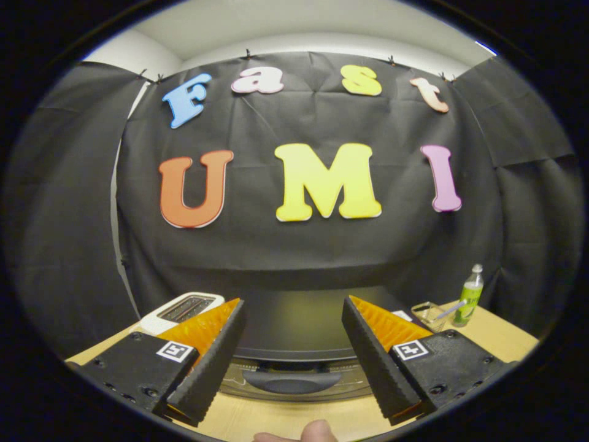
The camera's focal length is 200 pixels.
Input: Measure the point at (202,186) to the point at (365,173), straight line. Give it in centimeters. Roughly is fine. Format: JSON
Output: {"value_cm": 60}
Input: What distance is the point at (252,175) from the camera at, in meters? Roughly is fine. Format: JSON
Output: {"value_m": 0.68}
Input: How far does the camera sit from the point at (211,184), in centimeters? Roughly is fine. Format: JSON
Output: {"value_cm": 68}
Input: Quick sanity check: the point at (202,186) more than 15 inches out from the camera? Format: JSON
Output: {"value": true}
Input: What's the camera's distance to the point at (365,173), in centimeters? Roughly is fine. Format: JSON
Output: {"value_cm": 66}
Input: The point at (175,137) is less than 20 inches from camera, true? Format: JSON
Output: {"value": false}
